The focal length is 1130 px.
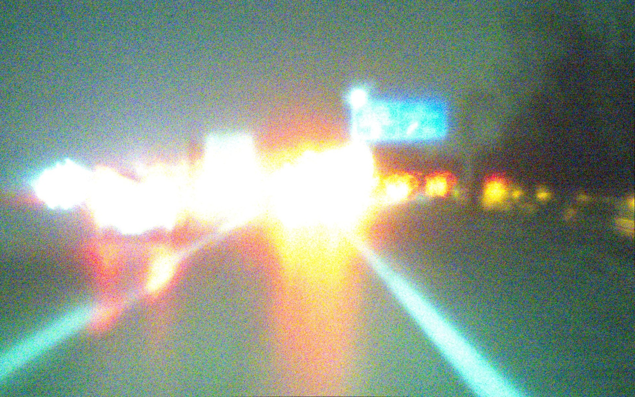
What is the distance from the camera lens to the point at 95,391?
26.4ft

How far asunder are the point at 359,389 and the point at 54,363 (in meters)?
2.76

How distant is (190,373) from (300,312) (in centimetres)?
398

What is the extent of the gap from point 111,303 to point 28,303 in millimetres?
1220

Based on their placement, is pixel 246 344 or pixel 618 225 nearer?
pixel 246 344

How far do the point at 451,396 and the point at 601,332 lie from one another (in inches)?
157

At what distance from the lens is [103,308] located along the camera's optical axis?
1300 centimetres

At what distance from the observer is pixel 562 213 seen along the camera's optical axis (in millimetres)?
32942

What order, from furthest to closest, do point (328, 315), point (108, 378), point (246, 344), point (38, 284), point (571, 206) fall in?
point (571, 206), point (38, 284), point (328, 315), point (246, 344), point (108, 378)

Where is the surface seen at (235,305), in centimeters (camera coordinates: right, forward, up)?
(-99, 1398, -136)

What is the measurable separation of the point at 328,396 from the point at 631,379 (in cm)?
244

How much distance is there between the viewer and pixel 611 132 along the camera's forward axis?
147 feet

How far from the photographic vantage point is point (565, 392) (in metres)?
8.23

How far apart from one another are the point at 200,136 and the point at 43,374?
162 ft

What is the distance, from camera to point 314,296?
1469 cm

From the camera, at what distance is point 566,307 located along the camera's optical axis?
13.3 m

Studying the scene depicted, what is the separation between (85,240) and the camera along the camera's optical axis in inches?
1050

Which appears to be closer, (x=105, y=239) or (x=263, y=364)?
(x=263, y=364)

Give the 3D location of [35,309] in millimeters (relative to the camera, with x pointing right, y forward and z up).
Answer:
(-3252, 13171, -1330)

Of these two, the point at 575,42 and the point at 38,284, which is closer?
the point at 38,284

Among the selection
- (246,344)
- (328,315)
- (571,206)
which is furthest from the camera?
(571,206)

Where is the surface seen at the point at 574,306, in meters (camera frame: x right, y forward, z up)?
(3.16, 13.79, -1.35)

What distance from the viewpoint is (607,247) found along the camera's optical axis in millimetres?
24224
